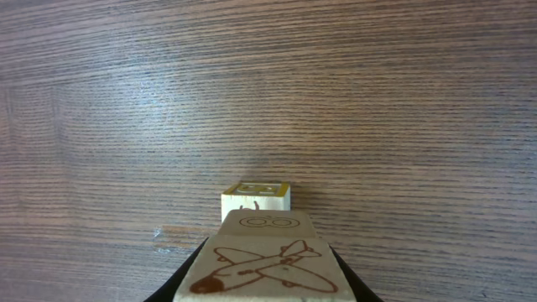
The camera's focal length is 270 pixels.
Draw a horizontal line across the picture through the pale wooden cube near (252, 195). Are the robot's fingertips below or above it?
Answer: below
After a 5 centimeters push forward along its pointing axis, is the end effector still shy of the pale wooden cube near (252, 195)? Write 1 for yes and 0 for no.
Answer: 0
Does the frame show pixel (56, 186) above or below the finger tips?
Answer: above
